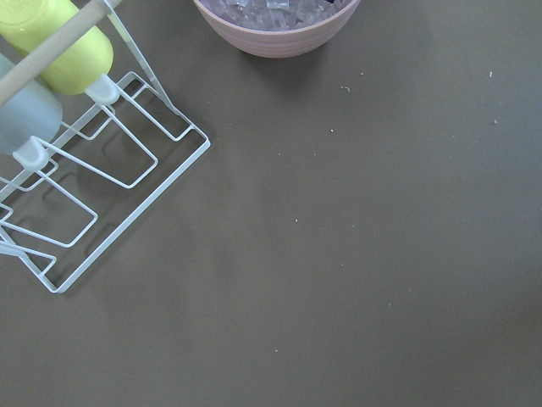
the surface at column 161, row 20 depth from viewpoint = 19.2 inches
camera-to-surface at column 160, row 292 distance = 16.0 inches
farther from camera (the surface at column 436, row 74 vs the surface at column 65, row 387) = the surface at column 436, row 74
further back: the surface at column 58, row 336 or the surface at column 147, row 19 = the surface at column 147, row 19
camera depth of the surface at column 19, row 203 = 17.2 inches
